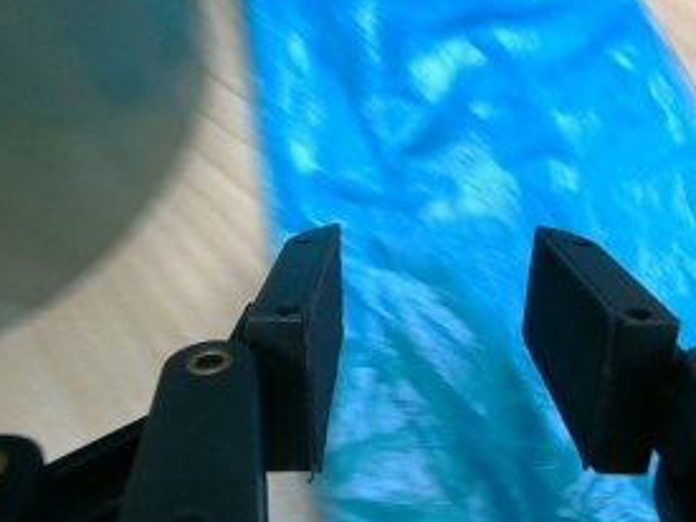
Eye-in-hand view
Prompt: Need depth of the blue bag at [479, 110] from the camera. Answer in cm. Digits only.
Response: 14.2

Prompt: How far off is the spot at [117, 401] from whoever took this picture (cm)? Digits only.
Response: 12.4

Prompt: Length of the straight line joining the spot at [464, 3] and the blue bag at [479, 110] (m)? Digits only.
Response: 0.036

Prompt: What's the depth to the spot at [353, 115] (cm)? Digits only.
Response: 14.3

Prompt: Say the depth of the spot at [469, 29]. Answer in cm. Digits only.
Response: 15.1

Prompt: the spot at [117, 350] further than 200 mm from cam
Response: nope

